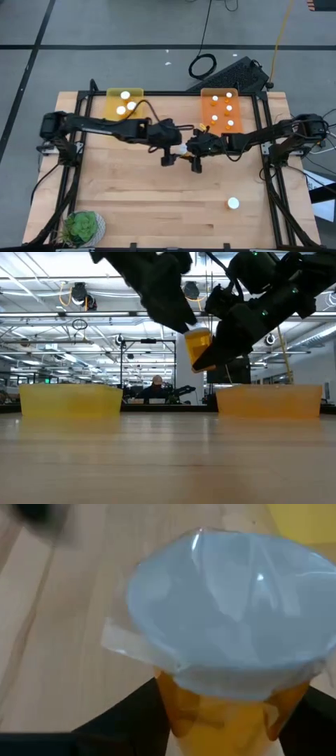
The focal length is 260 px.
point column 230, row 511 farther than point column 329, row 543 by (cm) ... 4.4
point column 102, row 669 depth (cm) ... 20.9
less depth (point column 87, row 537 vs point column 123, row 636) ... point column 123, row 636
closer to camera (point column 67, row 617 vs point column 129, row 534) ... point column 67, row 617
Euclidean point column 230, row 511–point column 87, row 537 (cm) ... 17.3
